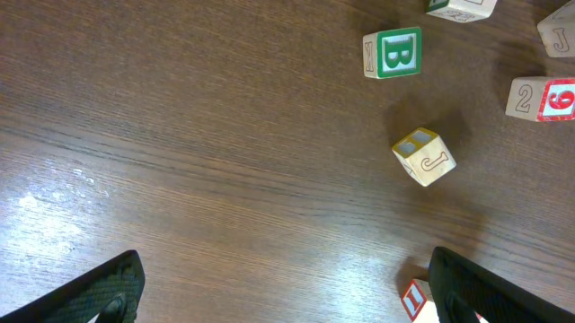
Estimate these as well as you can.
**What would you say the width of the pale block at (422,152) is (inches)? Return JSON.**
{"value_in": 1.3}

